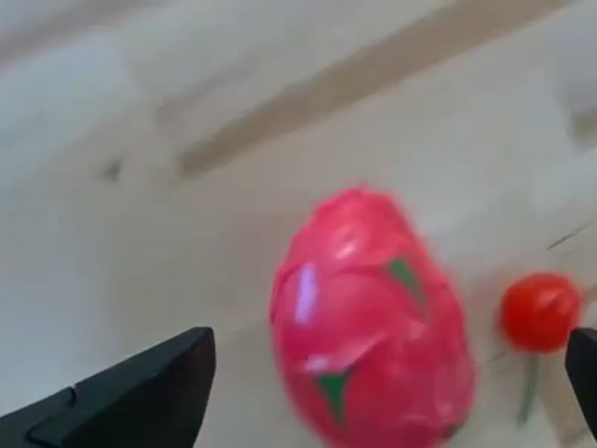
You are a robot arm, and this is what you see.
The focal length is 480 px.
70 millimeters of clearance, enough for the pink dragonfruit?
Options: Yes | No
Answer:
Yes
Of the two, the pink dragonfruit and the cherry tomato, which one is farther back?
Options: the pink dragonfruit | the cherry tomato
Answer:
the cherry tomato
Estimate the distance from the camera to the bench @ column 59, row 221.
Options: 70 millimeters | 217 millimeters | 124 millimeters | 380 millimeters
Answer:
124 millimeters
